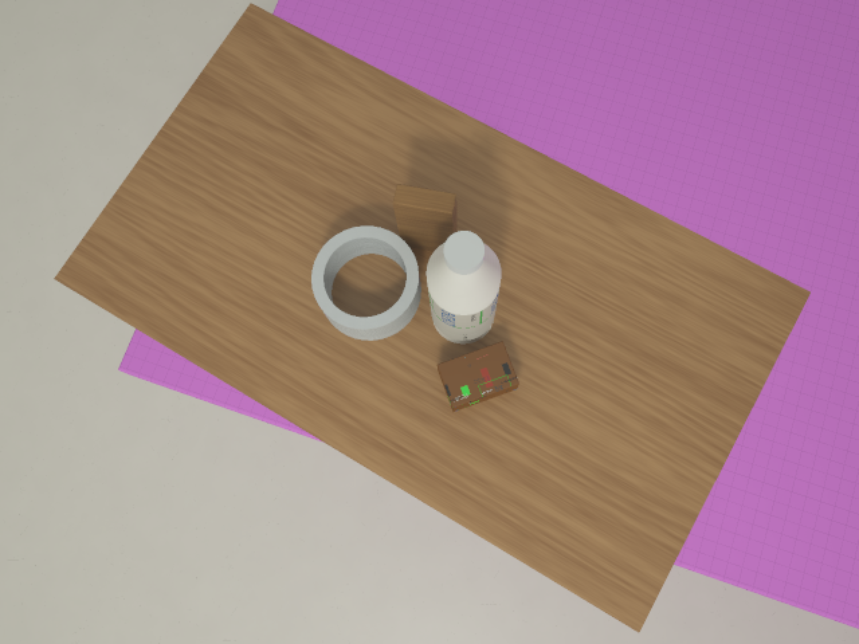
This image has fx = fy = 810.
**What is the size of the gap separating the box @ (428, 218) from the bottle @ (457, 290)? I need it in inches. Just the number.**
1.1

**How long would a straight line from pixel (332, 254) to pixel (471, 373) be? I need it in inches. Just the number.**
6.6

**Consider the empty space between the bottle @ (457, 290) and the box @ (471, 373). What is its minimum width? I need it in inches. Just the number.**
0.6

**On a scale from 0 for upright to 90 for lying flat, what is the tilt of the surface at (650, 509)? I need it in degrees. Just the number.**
90

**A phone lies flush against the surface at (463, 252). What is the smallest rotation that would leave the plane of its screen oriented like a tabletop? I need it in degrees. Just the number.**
0

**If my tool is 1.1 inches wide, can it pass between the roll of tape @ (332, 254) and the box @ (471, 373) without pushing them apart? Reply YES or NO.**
YES

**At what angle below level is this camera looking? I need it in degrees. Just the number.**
76

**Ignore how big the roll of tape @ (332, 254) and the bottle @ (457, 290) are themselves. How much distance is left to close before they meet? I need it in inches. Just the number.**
0.5

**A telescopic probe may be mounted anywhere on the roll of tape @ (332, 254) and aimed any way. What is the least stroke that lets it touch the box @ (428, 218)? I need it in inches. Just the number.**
0.2

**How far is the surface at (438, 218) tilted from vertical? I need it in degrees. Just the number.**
1

